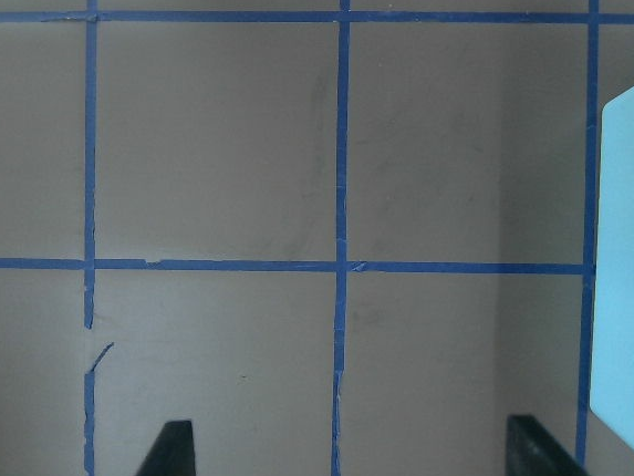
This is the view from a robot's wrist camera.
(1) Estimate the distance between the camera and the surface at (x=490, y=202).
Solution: 49.5 cm
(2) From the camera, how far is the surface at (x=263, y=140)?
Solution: 49.4 cm
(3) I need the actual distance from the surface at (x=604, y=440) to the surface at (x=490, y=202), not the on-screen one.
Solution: 26.1 cm
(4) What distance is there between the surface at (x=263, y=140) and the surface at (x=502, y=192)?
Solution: 23.6 cm
